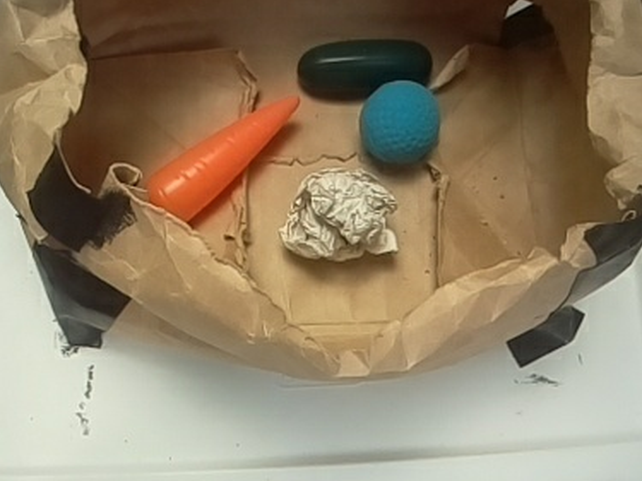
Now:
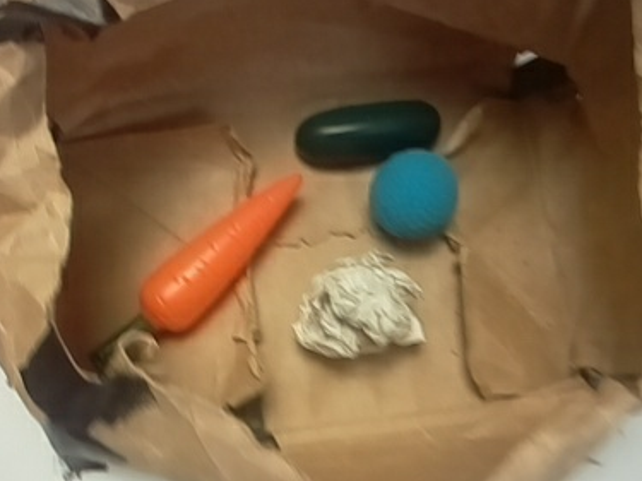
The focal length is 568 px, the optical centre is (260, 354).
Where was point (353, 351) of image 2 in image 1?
[330, 251]
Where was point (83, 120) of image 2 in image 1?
[108, 37]
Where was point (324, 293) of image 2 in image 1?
[305, 192]
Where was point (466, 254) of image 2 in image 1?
[445, 181]
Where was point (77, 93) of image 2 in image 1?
[106, 9]
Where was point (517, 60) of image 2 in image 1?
[508, 12]
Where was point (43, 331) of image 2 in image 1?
[50, 155]
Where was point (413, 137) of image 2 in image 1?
[404, 73]
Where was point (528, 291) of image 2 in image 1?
[501, 221]
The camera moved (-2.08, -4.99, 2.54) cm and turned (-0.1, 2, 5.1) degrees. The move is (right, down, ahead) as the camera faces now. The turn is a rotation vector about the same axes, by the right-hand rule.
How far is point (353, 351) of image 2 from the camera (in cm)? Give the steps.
Same point in image 1: (330, 251)
Lens distortion: small
Without the rotation = (330, 251) rotated by (0.1, -2, -5.1) degrees = (301, 245)
Shift in y = 245 - 351 = -106 px
Pixels from centre = 245 - 354 = -109 px
Depth = (focal length * move down - pixels from centre * move ahead) / shift = (568 * (-4.99) - (-109) * 2.54) / (-106) = (-2834.32 - (-276.86)) / (-106) = -2557.46 / (-106) = 24.1 cm
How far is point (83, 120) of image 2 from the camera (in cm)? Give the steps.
Same point in image 1: (108, 37)
Lens distortion: too large to triangulate
Depth ~ 25.9 cm
